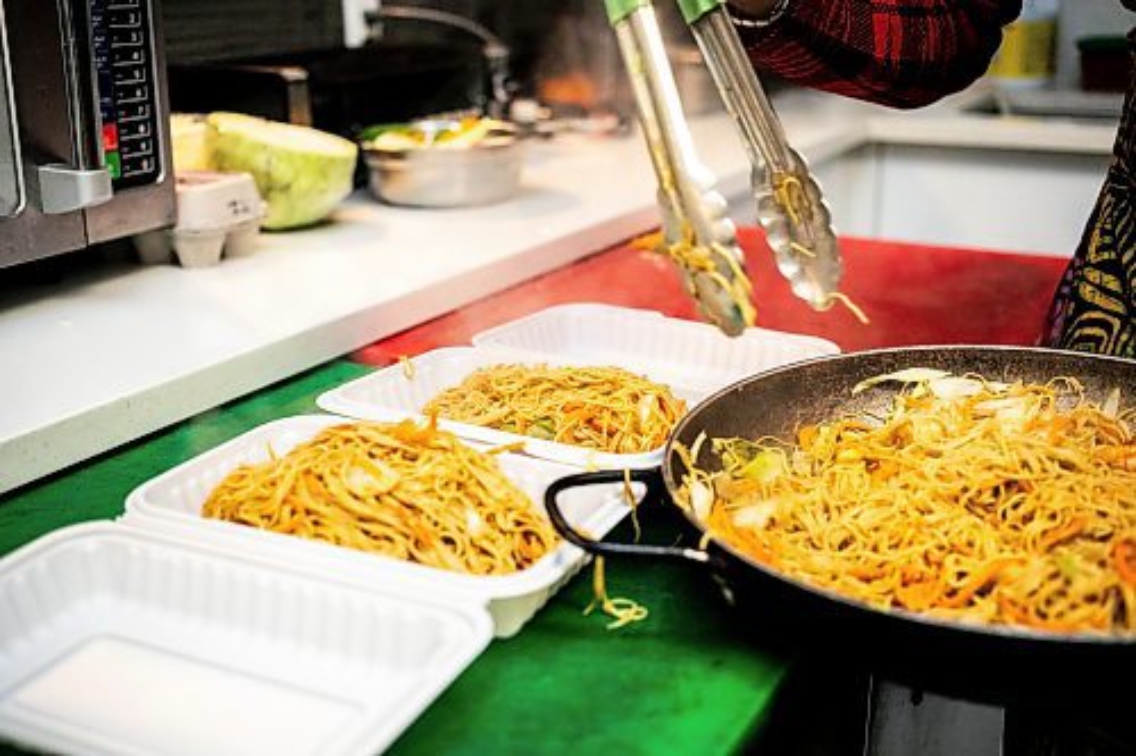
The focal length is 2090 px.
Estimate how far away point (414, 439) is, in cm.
119.0
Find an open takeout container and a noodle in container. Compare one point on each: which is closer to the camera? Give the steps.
Open takeout container: pixel (575, 346), depth ≈ 150.2 cm
Noodle in container: pixel (389, 561), depth ≈ 109.5 cm
Comparison: 109.5 < 150.2
Answer: noodle in container
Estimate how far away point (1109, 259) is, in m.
1.383
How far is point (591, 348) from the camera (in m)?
1.498
